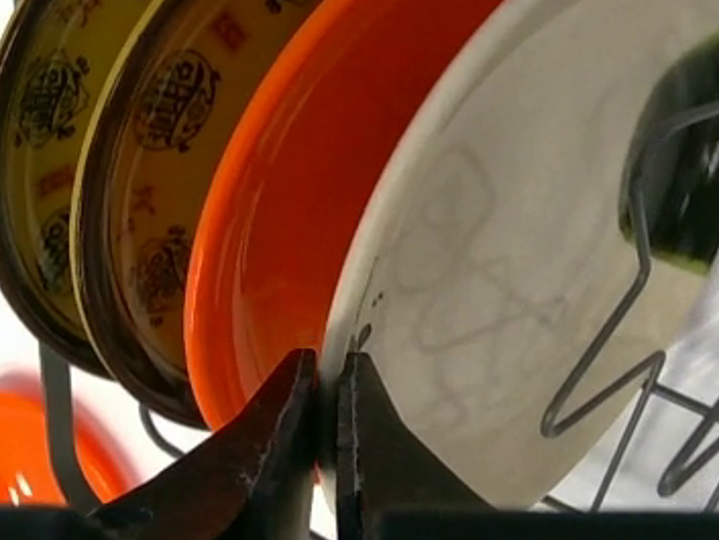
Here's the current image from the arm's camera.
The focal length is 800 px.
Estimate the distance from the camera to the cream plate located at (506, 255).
The cream plate located at (506, 255) sits about 17.1 centimetres away.

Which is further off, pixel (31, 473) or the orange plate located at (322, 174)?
That would be pixel (31, 473).

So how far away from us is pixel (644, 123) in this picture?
It's about 18.0 centimetres away.

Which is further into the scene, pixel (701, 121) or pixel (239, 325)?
Pixel (701, 121) sits farther back.

